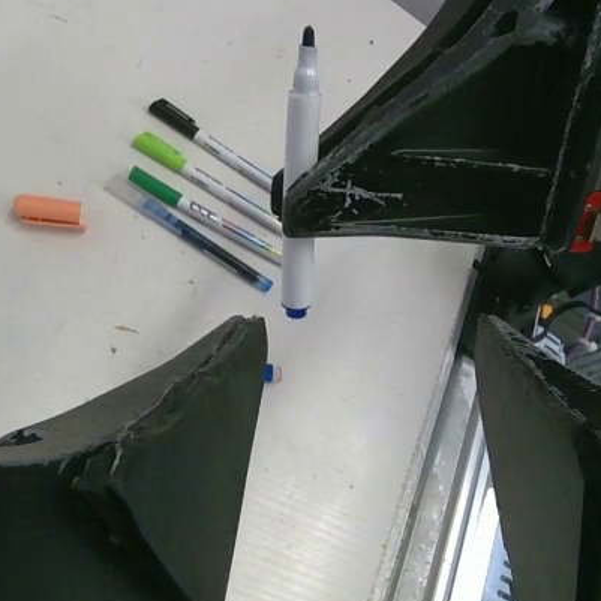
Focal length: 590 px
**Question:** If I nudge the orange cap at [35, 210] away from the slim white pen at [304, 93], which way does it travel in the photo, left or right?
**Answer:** Left.

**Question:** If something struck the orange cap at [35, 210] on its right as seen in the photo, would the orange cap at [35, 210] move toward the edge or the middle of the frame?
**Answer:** The edge.

